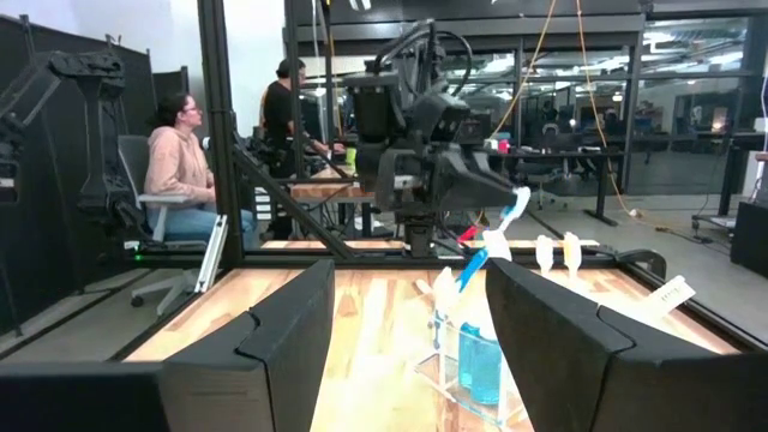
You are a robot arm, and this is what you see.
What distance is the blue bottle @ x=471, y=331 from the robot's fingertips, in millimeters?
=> 304 millimeters.
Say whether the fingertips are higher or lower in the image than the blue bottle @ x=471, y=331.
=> Higher.
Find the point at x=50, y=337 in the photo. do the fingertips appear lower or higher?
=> Higher.
